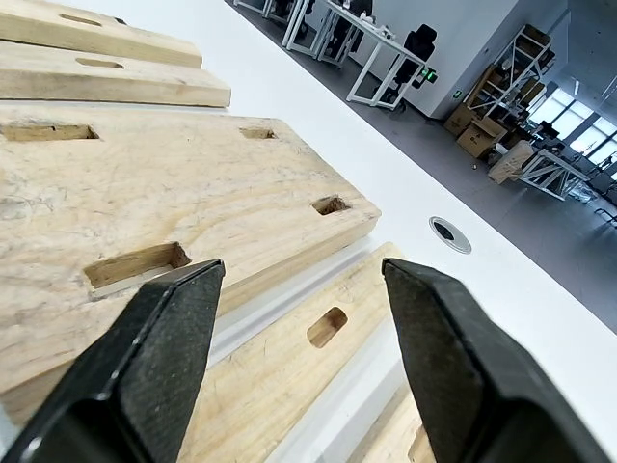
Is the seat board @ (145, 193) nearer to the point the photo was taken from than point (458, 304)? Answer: No.
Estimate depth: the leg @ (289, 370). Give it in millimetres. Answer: Approx. 122 millimetres.
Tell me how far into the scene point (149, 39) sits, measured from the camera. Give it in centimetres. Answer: Approx. 27.4 centimetres.
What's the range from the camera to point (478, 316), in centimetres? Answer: Approx. 6.3 centimetres.
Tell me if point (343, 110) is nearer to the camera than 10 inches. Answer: No.
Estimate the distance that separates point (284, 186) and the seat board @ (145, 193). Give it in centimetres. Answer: Approx. 8.8 centimetres.
